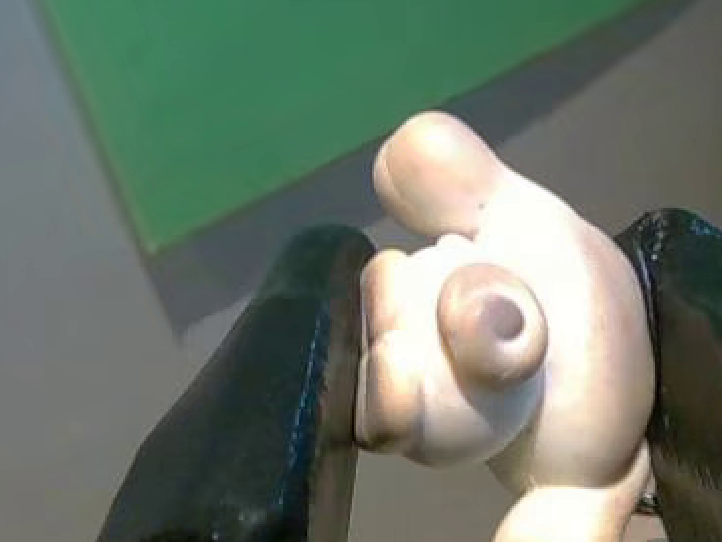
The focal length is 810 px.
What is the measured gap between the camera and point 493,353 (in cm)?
7.7

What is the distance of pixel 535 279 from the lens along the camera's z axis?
3.29 inches

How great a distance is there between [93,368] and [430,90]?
0.246 m

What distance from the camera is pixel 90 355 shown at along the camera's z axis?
43.6cm

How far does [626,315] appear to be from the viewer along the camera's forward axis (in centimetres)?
8.4

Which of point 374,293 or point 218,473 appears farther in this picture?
point 374,293

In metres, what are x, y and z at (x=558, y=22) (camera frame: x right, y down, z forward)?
(0.136, -0.171, 0.536)

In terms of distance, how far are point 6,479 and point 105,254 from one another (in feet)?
0.432

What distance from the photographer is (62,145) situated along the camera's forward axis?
1.221ft

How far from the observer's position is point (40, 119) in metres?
0.362

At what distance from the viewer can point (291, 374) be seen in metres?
0.070

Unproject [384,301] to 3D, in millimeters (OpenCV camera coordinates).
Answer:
(3, 3, 90)

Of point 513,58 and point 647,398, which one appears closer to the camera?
point 647,398

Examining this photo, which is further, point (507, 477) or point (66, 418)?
point (66, 418)

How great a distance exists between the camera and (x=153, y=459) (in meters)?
0.067

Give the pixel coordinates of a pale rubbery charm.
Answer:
[493, 353]

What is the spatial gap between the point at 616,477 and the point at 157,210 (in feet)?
1.147
